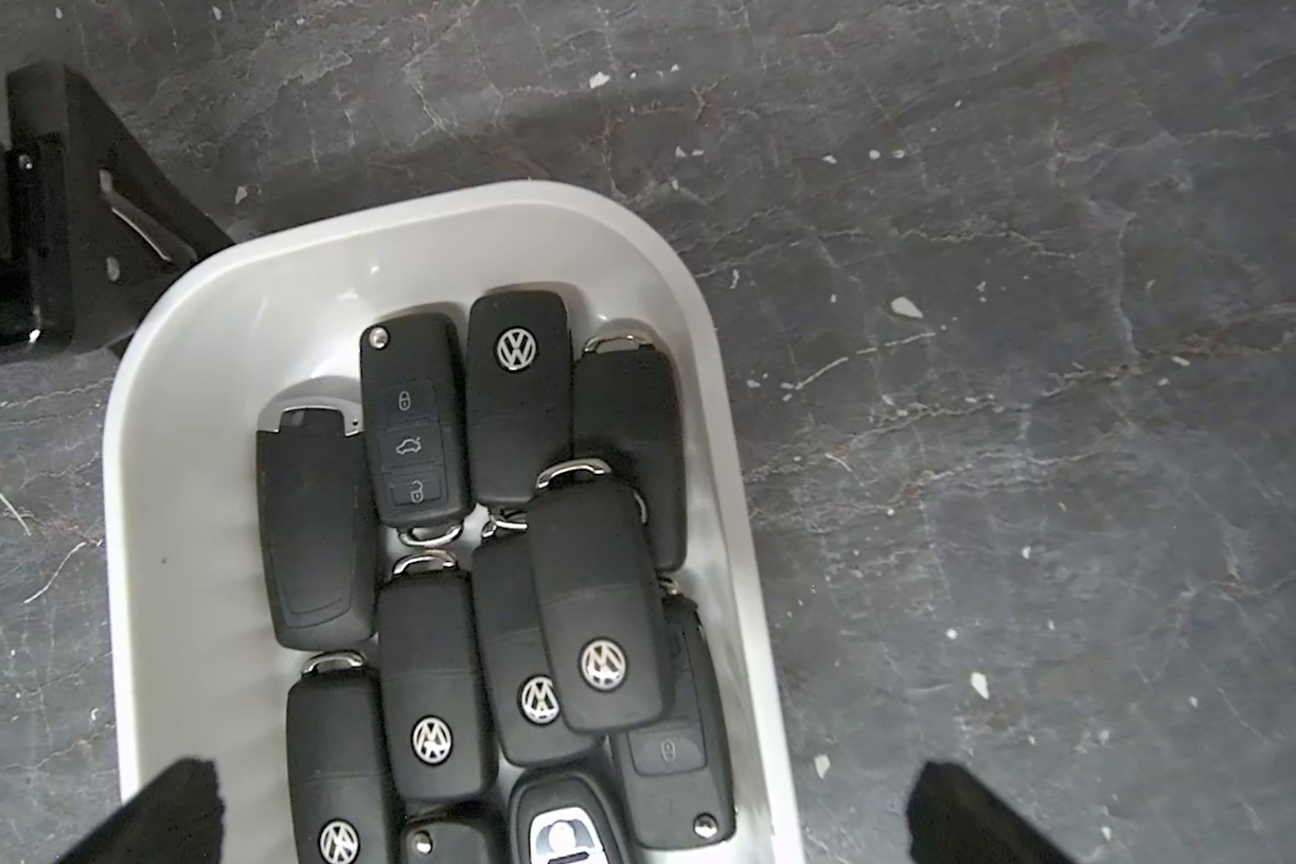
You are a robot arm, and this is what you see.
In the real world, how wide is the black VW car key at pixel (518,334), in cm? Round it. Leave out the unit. 3
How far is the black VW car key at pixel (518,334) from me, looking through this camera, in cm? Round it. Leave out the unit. 22
